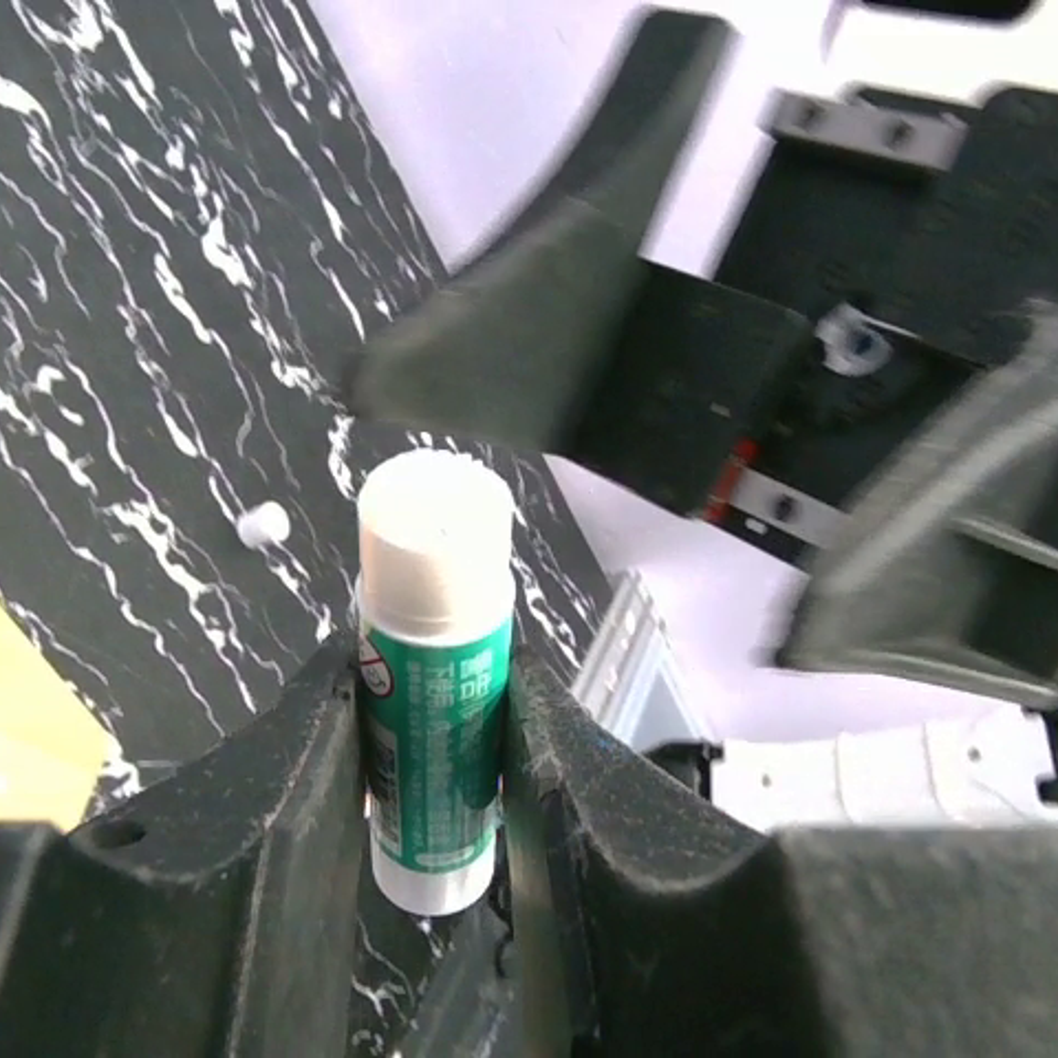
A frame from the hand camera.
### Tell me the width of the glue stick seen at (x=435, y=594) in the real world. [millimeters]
approximately 18 millimeters

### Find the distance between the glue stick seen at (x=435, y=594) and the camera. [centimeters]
approximately 10.5 centimeters

